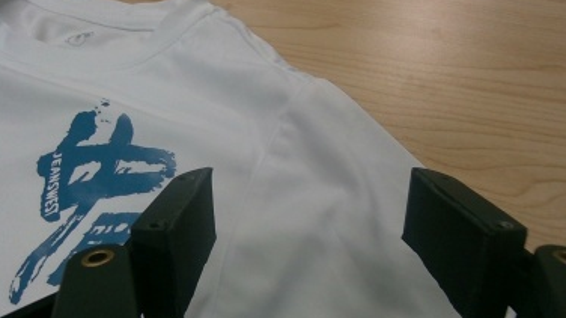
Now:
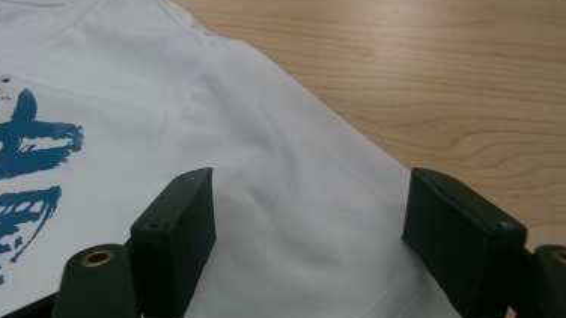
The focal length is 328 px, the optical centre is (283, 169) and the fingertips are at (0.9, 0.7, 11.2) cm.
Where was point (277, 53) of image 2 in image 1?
[349, 88]
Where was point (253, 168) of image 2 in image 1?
[340, 208]
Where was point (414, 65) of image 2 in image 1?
[482, 108]
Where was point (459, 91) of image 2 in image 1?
[529, 137]
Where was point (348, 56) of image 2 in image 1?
[418, 95]
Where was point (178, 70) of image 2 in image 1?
[264, 103]
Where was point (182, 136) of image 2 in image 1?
[271, 171]
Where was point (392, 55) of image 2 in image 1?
[460, 96]
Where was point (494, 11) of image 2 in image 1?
[563, 56]
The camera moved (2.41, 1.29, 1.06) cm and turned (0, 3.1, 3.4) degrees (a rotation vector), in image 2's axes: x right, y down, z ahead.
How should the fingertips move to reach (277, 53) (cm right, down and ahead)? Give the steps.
Same point in image 1: (349, 88)
Lens distortion: small
Without the rotation = (349, 88) rotated by (0, -3.1, -3.4) degrees = (326, 86)
Parallax in x = 326 - 277 = 49 px
Pixels from centre = 326 - 283 = 43 px
Depth = (focal length * move right - pixels from centre * move ahead) / parallax = (328 * 2.41 - 43 * 1.06) / 49 = (790.48 - 45.58) / 49 = 744.9 / 49 = 15.2 cm
Right of the camera = (x - centre x) * depth / focal length = (277 - 283) * 15.2 / 328 = -0.3 cm
Down from the camera = (y - centre y) * depth / focal length = (53 - 169) * 15.2 / 328 = -5.4 cm
Offset = (right, down, depth) - fingertips = (-0.3, -5.4, 15.2) - (0.9, 0.7, 11.2) = (-1.2, -6.1, 4.0) cm
Between the fingers? no
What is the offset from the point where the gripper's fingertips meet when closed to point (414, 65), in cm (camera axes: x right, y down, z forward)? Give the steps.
Same point in image 1: (482, 108)
Lens distortion: small
Without the rotation = (482, 108) rotated by (0, -3.1, -3.4) degrees = (455, 99)
Parallax in x = 455 - 414 = 41 px
Pixels from centre = 455 - 283 = 172 px
Depth = (focal length * move right - pixels from centre * move ahead) / parallax = (328 * 2.41 - 172 * 1.06) / 41 = (790.48 - 182.32) / 41 = 608.16 / 41 = 14.8 cm
Right of the camera = (x - centre x) * depth / focal length = (414 - 283) * 14.8 / 328 = 5.9 cm
Down from the camera = (y - centre y) * depth / focal length = (65 - 169) * 14.8 / 328 = -4.7 cm
Offset = (right, down, depth) - fingertips = (5.9, -4.7, 14.8) - (0.9, 0.7, 11.2) = (5.0, -5.4, 3.6) cm
Between the fingers? no
